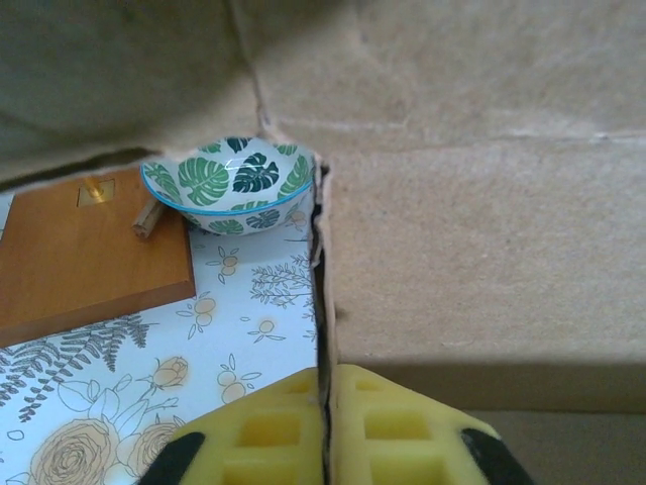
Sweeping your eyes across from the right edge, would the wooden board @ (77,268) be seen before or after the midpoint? After
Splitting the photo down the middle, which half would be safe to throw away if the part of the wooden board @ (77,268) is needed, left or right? Right
